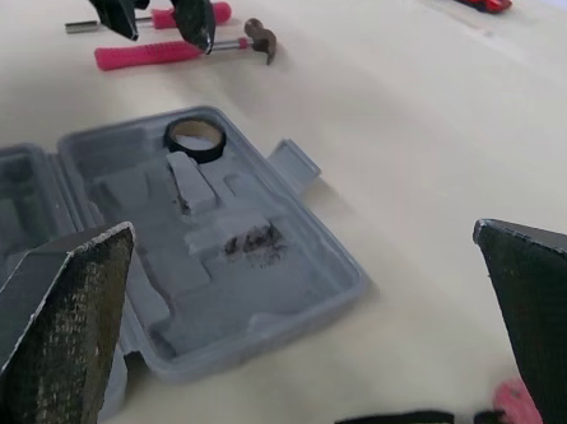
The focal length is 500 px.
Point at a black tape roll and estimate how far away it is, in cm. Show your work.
Position in the image: (185, 134)
Opposite edges: (168, 127), (224, 150)
Span in pixels = sqrt((224 - 168)^2 + (150 - 127)^2) = 61 px
True span ≈ 4.4 cm
Depth = focal length * true span / span in pixels = 500 * 4.4 / 61 = 36.1 cm
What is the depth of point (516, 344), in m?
0.090
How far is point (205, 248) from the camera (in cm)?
28.1
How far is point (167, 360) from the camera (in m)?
0.219
